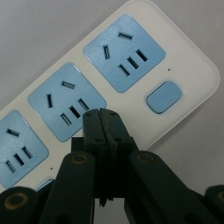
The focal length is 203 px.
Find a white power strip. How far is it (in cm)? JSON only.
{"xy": [81, 98], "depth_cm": 11.4}
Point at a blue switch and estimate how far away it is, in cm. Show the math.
Position in the image: (163, 96)
Edge pixels: (150, 108), (176, 86)
Size in pixels = √((176 − 150)² + (108 − 86)²) = 34 px
Physical size ≈ 1.8 cm
Distance = focal length × physical size ÷ size in pixels = 203 × 1.8 ÷ 34 = 10.7 cm
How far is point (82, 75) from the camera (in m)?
0.115
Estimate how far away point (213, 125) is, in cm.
13.4
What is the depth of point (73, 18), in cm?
15.2
